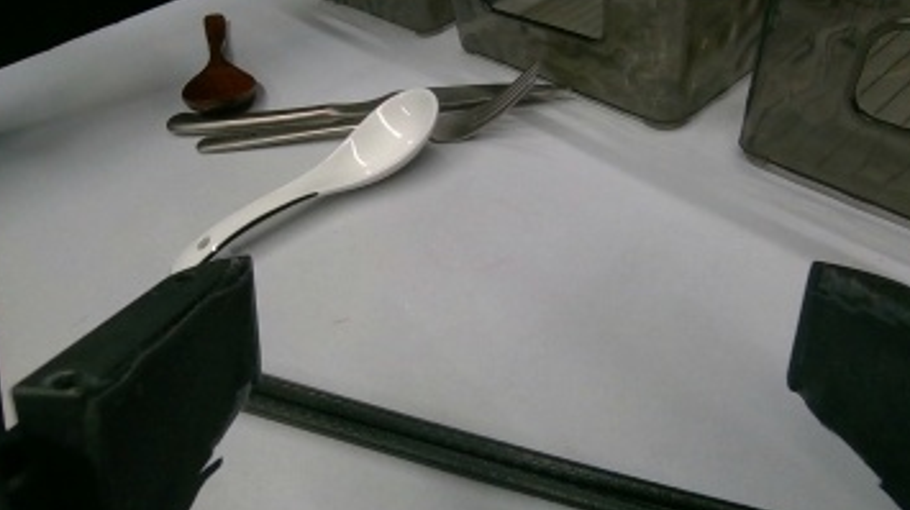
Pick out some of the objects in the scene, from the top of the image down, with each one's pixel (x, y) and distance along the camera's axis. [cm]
- brown wooden spoon: [221, 85], 31.5 cm
- metal knife: [326, 119], 29.4 cm
- metal fork: [462, 124], 26.3 cm
- white spoon: [398, 129], 24.7 cm
- metal knife: [293, 134], 28.8 cm

